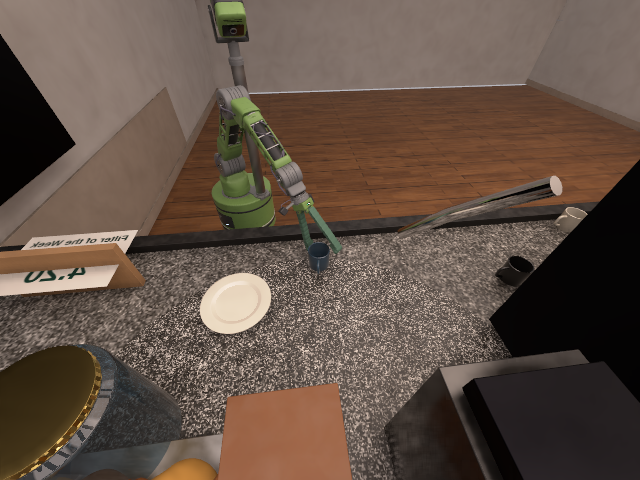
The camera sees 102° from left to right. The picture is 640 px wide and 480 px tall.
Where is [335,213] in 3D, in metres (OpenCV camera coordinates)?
(0.191, -0.326, 3.186)

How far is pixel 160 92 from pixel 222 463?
14.362ft

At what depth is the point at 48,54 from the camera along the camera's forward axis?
189.8cm

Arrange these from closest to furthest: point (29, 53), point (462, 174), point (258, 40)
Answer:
point (29, 53) < point (462, 174) < point (258, 40)

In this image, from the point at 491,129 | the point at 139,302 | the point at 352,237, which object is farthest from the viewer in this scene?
the point at 491,129

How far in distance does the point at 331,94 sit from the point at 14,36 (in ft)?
19.171

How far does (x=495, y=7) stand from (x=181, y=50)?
691.4cm

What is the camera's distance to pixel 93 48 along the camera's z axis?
2.354m

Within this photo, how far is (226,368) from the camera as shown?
81.6 centimetres

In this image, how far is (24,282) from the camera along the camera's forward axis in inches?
34.52

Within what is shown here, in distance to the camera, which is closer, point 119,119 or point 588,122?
point 119,119

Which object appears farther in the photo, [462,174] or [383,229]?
[462,174]

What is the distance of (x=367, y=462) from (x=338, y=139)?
15.323 ft

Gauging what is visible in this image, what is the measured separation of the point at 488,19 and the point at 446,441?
8.784 meters

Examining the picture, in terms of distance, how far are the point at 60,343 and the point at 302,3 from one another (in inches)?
281.18

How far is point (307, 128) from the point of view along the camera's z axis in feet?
16.452

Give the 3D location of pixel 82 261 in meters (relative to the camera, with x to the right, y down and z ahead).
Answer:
(-0.828, 0.075, 0.903)

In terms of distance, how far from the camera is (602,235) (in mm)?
553

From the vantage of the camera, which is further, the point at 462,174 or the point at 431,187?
the point at 462,174

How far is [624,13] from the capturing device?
16.489 ft

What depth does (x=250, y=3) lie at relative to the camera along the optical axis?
5.429m

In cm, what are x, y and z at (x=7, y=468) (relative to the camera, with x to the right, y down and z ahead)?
(-45.7, 33.4, 37.8)

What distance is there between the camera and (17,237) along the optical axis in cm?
156.9
